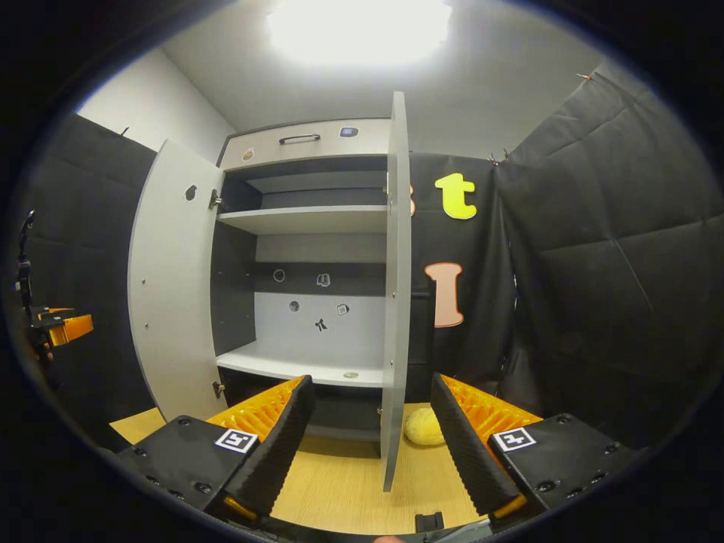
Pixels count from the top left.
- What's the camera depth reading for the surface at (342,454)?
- approximately 50.0cm
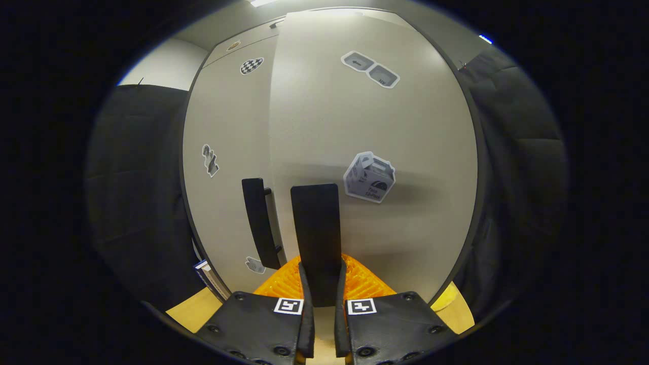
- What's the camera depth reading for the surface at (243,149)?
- approximately 21.6cm
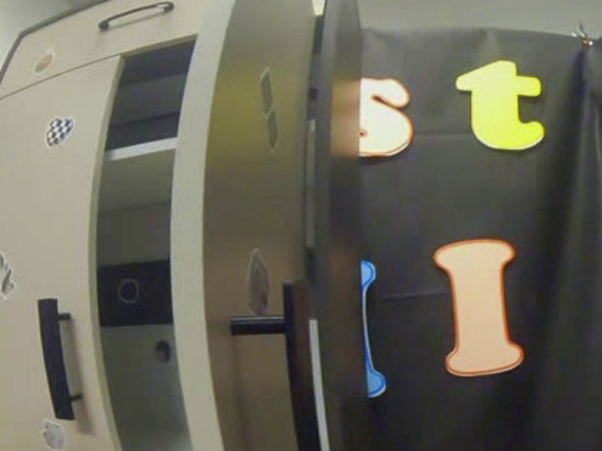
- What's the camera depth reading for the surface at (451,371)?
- approximately 88.5cm
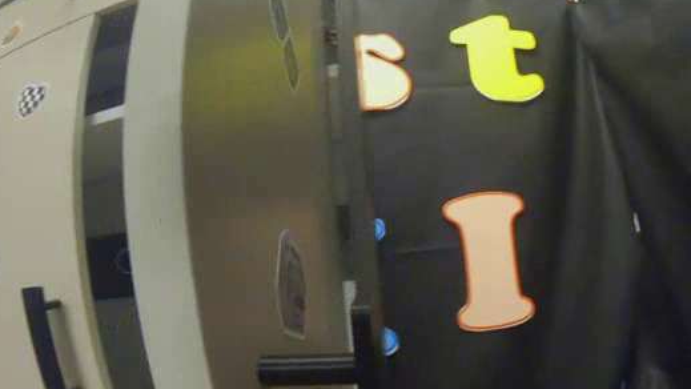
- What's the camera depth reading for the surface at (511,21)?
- approximately 97.0cm
